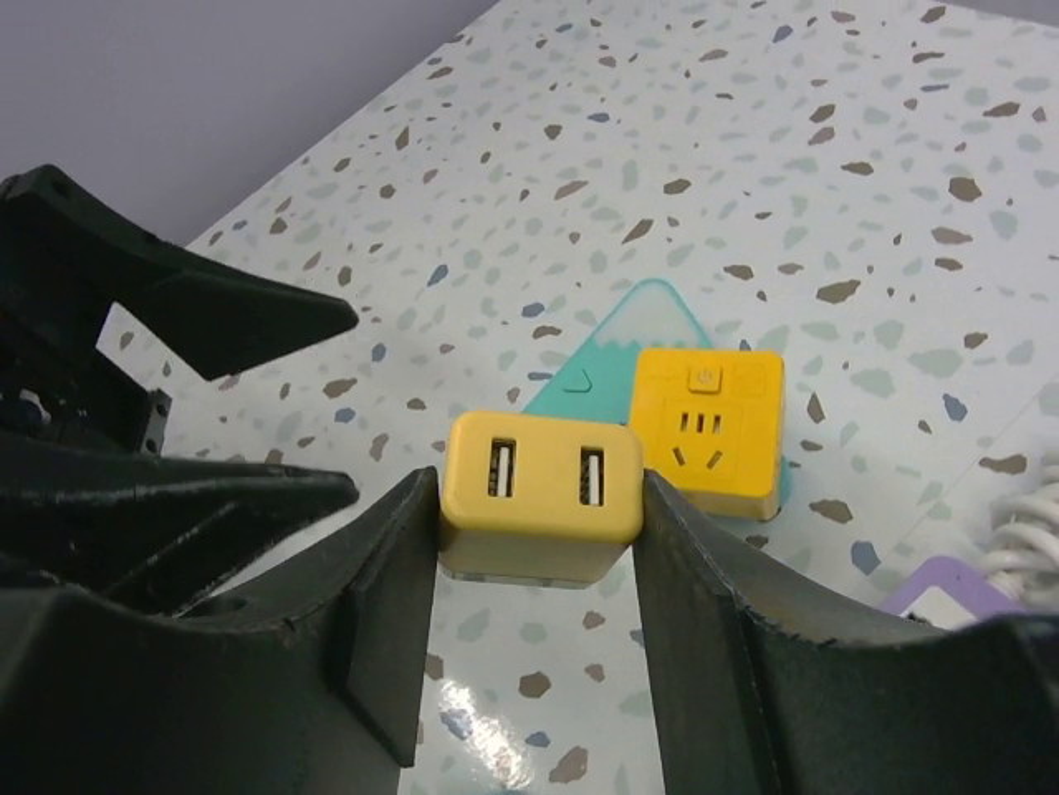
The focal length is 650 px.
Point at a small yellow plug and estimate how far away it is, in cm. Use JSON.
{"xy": [541, 492], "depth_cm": 12.4}
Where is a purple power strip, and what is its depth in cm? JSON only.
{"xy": [947, 595], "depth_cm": 24.7}
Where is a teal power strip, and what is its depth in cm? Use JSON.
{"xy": [589, 388], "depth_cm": 34.2}
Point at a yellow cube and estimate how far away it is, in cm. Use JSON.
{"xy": [707, 406], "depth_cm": 25.7}
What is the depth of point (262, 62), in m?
0.598
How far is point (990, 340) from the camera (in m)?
0.332
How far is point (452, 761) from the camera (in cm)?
30.8
